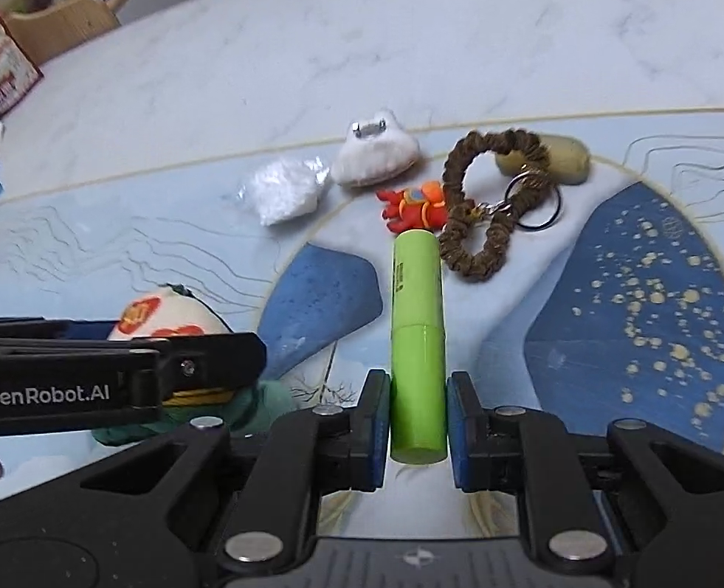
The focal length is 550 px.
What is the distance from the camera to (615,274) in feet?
0.804

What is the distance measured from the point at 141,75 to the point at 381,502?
528mm

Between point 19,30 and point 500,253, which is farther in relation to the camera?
point 19,30

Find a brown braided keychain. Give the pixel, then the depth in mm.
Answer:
(488, 210), 285 mm

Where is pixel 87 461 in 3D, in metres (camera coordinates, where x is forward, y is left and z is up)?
(0.301, 0.171, -0.105)

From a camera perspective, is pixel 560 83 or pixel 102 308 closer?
pixel 560 83

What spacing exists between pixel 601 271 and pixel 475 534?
13.6 centimetres

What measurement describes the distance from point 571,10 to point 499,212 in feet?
0.684

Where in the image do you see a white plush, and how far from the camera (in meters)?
[374,154], 0.309 meters

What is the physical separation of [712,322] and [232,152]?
0.341m

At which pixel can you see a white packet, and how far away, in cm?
(282, 192), 31.9 cm

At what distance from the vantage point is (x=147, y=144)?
0.460 m

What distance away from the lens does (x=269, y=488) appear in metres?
0.073

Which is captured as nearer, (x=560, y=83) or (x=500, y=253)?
(x=500, y=253)

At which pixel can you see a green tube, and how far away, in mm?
(418, 320), 154 mm

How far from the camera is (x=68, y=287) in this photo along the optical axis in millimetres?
397

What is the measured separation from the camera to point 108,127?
1.684 feet

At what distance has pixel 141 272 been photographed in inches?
14.56

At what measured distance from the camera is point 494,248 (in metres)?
0.268

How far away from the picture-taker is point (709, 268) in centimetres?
22.7

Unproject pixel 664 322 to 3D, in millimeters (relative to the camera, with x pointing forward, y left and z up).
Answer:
(224, -136, -15)
